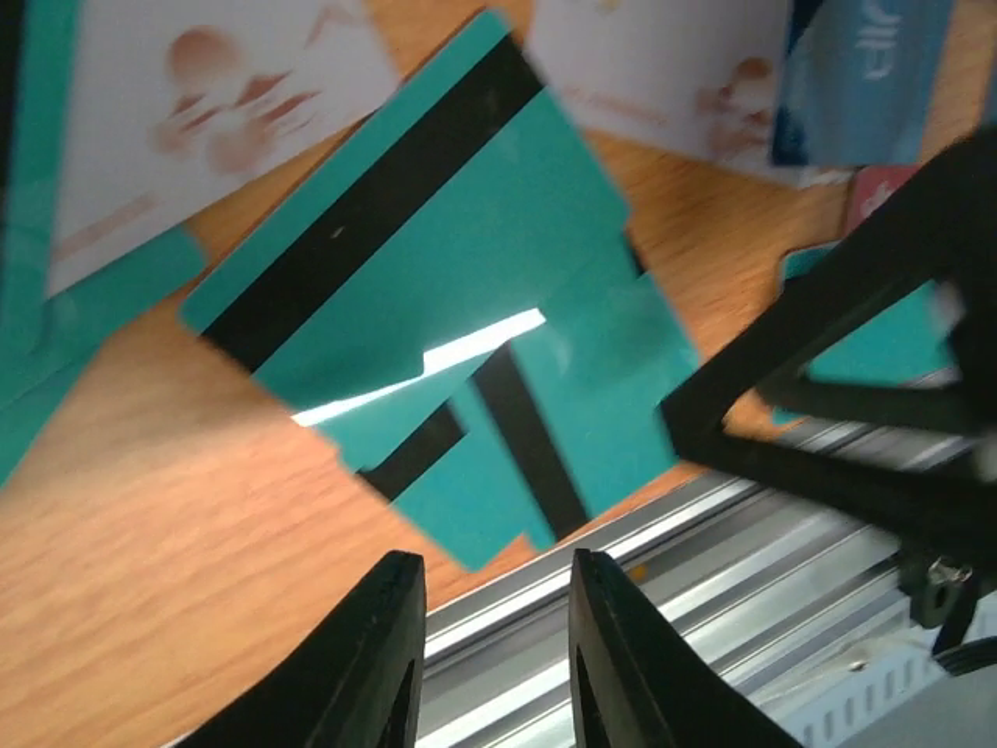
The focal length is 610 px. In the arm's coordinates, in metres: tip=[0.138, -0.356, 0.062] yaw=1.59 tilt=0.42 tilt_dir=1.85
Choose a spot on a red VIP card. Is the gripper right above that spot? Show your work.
Red VIP card: pixel (877, 183)
Going straight down, the gripper lands at: (408, 443)
Gap right in the image ≈ 0.134 m
Gap up in the image ≈ 0.055 m
Image right, in the arm's axes = (cos(yaw), sin(yaw)) = (cos(1.59), sin(1.59)) = (-0.019, 1.000)
Image up, in the arm's axes = (-sin(yaw), cos(yaw)) = (-1.000, -0.019)
Move = gap right × image right + gap up × image up = 0.134 × (-0.019, 1.000) + 0.055 × (-1.000, -0.019) = (-0.058, 0.133) m
Goal = tip + move = (0.138, -0.356) + (-0.058, 0.133) = (0.080, -0.223) m
Distance to move = √((-0.058)² + 0.133²) = 0.145 m
Lined up (within 0.02 m)? 0.145 ≥ 0.02, so no
